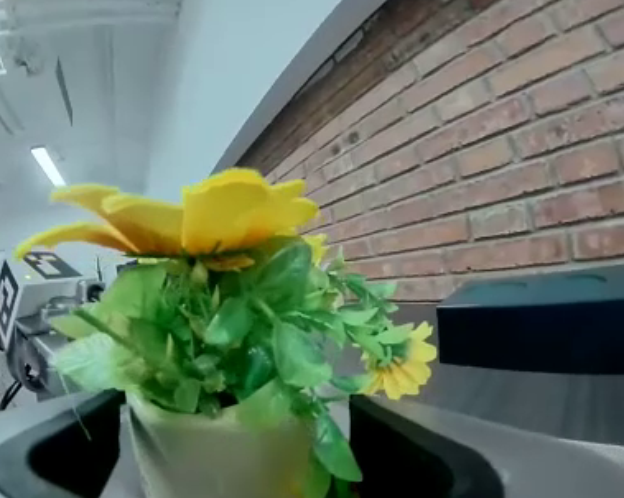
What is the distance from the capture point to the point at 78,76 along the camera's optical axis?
1501 mm

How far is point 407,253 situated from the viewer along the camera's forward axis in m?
0.602

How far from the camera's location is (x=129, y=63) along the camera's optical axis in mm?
1707

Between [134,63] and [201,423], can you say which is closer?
[201,423]

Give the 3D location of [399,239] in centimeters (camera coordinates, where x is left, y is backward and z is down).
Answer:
(-20.7, -61.6, -2.5)

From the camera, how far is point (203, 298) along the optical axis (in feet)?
0.281

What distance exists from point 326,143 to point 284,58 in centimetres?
26.7

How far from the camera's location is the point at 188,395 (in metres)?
0.073

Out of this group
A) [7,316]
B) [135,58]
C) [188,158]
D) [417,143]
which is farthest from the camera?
[135,58]

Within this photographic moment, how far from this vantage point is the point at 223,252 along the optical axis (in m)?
0.090

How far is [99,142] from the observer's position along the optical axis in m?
2.520

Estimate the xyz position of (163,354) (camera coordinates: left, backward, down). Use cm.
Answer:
(5.4, -7.6, 4.0)

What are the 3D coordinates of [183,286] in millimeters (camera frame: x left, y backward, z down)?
(48, -84, 14)

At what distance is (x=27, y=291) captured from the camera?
9.9 cm

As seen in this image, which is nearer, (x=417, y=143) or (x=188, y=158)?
(x=417, y=143)

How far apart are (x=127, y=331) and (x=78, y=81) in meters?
3.135

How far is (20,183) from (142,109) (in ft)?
7.875

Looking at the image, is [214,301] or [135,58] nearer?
[214,301]

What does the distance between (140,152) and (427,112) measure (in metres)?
4.061

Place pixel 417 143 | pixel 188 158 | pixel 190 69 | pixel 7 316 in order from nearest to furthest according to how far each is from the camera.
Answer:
pixel 7 316 → pixel 417 143 → pixel 190 69 → pixel 188 158

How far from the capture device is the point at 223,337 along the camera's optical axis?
3.22 inches

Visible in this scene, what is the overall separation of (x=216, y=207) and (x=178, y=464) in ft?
0.333

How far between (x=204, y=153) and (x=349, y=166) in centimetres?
83.5
